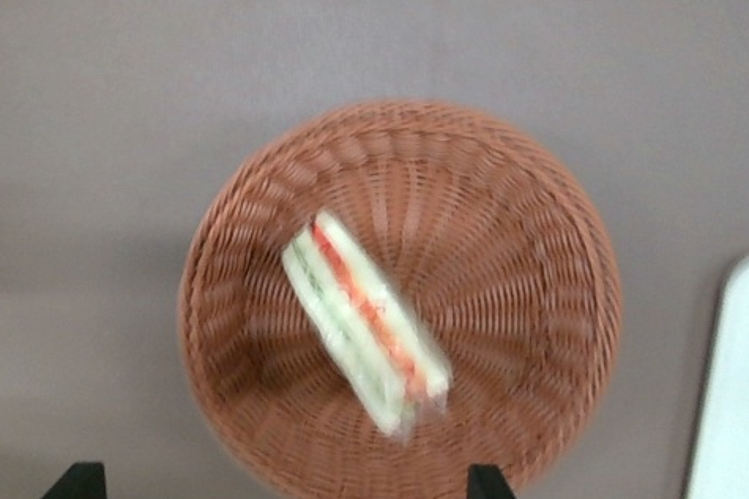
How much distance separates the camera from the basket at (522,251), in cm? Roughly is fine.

44 cm.

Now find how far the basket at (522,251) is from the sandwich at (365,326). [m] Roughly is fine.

0.14 m.

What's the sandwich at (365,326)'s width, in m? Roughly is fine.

0.06 m.

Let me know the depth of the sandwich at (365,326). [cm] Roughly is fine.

37 cm.

